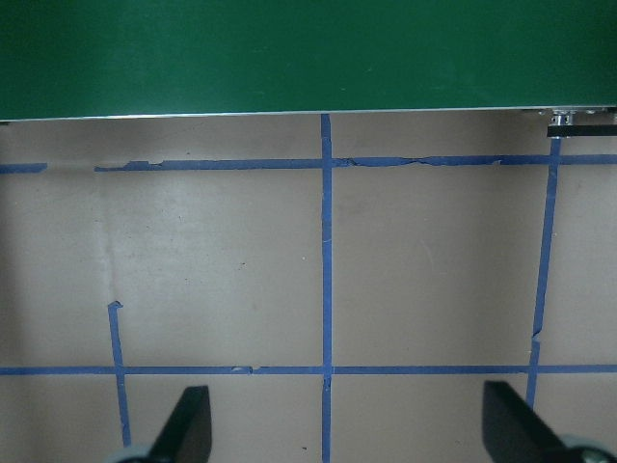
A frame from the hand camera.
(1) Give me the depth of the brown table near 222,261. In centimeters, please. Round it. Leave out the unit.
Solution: 50
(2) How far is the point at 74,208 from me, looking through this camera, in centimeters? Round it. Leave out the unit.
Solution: 49
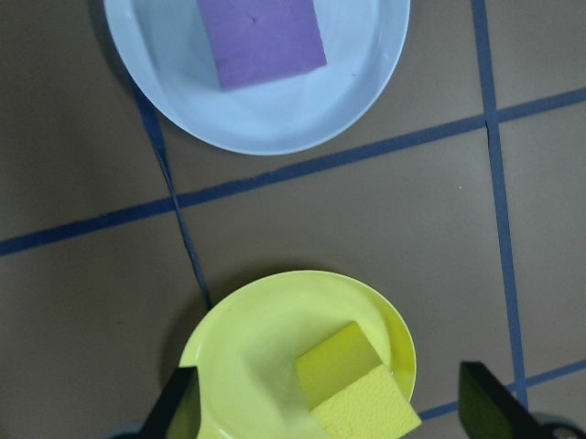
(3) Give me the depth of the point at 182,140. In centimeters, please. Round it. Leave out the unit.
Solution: 29
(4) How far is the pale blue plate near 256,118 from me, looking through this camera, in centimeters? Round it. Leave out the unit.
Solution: 29
